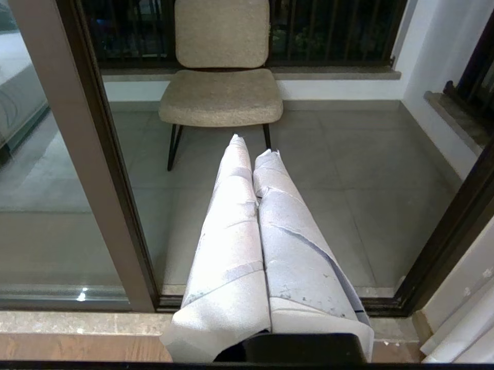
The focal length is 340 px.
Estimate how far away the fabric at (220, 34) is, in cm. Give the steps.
Actual size: about 51.2 cm
Endpoints: (175, 34), (268, 34)
Apparent size = 268 - 175 = 93 px
Depth = focal length * actual size / apparent size = 340 * 51.2 / 93 = 187.2 cm
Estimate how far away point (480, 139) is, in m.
1.502
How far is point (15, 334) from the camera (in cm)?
113.7
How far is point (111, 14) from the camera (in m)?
2.025
